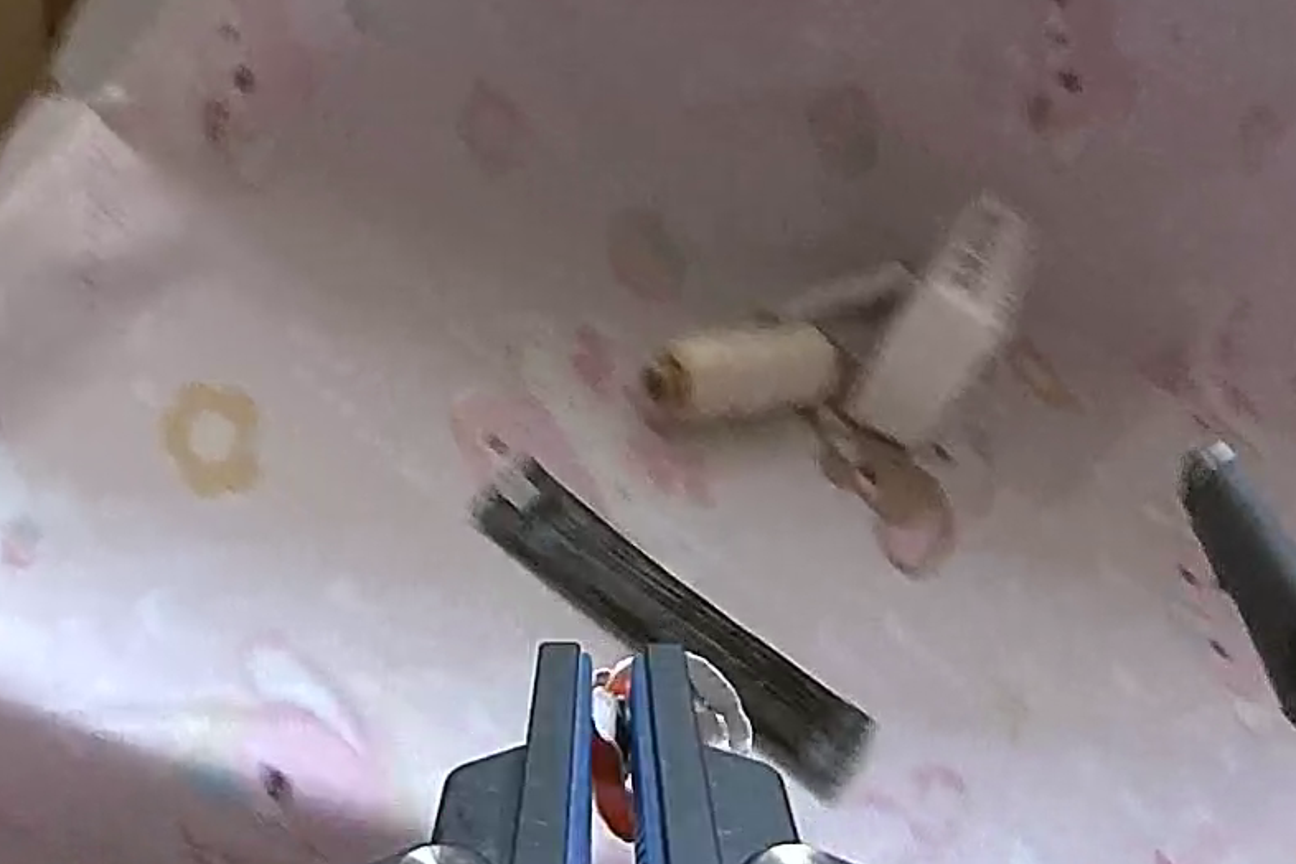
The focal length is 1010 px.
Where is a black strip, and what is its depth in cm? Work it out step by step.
Pixel: (673, 614)
Edges: (488, 484), (858, 769)
Size in the image = sqrt((858 - 488)^2 + (769 - 484)^2) = 467 px
Physical size: about 10.8 cm
Depth = focal length * physical size / size in the image = 1010 * 10.8 / 467 = 23.4 cm
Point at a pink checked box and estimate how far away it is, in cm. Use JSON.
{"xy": [950, 335], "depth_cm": 25.7}
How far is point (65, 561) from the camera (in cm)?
19.7
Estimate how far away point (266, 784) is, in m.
0.177
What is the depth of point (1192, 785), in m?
0.221
